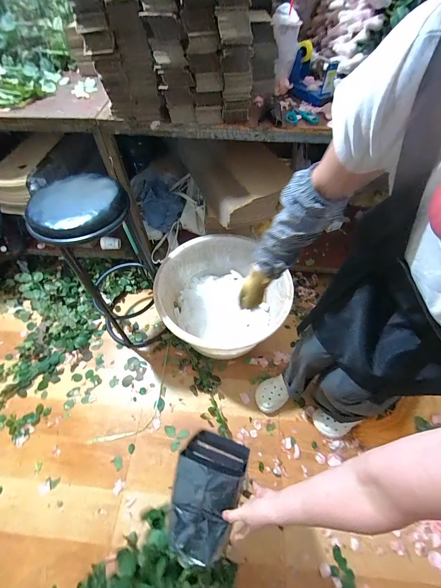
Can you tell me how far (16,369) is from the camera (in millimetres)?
1215

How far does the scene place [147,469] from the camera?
3.342 feet

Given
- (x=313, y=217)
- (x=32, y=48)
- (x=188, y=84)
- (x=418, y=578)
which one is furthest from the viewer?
(x=32, y=48)

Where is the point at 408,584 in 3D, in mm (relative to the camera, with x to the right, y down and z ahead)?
(617, 953, 827)

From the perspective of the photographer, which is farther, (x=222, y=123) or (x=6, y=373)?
(x=6, y=373)

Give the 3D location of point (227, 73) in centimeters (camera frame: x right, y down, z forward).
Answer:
(1.9, -64.6, 73.9)

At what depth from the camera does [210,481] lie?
0.58 meters

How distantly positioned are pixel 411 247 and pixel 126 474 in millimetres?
1213

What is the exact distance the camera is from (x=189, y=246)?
1168 millimetres

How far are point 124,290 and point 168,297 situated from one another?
440 millimetres

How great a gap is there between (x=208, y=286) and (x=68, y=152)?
0.95 m

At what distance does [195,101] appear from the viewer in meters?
0.79

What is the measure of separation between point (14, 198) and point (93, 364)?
83.0 centimetres

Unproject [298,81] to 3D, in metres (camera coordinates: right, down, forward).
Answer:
(0.291, -0.791, 0.937)

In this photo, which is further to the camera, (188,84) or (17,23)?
(17,23)

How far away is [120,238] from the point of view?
137.4 centimetres

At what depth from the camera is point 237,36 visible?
67.9 cm

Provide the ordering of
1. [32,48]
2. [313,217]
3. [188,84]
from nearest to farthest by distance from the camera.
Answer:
[313,217] < [188,84] < [32,48]

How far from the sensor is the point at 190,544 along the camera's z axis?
1.941 ft

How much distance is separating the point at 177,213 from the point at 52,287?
84.1cm

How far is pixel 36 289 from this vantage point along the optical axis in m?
1.47

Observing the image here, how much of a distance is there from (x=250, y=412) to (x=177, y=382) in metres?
0.36

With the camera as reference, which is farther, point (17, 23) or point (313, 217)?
point (17, 23)
